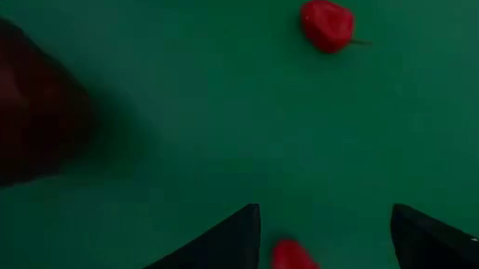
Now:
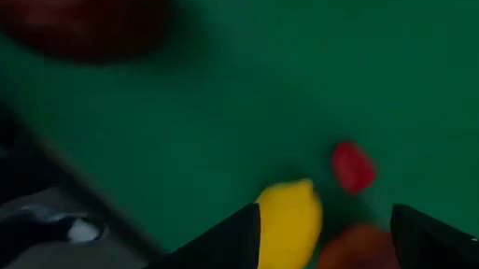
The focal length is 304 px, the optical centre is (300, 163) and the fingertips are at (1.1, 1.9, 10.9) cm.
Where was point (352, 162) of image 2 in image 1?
[294, 260]
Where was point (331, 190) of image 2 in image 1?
out of view
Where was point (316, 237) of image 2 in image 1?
out of view
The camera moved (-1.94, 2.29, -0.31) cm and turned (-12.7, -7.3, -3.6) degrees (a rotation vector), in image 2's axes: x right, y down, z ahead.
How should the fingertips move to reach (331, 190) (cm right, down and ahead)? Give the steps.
Match in image 1: out of view, so can't triangulate
Depth by eye ~ 22.8 cm
Right of the camera = (x - centre x) * depth / focal length = (331 - 300) * 22.8 / 304 = 2.3 cm
Down from the camera = (y - centre y) * depth / focal length = (190 - 163) * 22.8 / 304 = 2.0 cm
Offset = (right, down, depth) - fingertips = (2.3, 2.0, 22.8) - (1.1, 1.9, 10.9) = (1.2, 0.1, 11.9) cm
If I closed now, would that point be between the fingertips? no
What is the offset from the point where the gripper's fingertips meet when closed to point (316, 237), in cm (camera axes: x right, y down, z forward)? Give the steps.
Match in image 1: out of view, so can't triangulate
Depth by eye ~ 19.3 cm
Right of the camera = (x - centre x) * depth / focal length = (316 - 300) * 19.3 / 304 = 1.0 cm
Down from the camera = (y - centre y) * depth / focal length = (237 - 163) * 19.3 / 304 = 4.7 cm
Offset = (right, down, depth) - fingertips = (1.0, 4.7, 19.3) - (1.1, 1.9, 10.9) = (-0.1, 2.8, 8.4) cm
If I closed now, would that point be between the fingertips? no
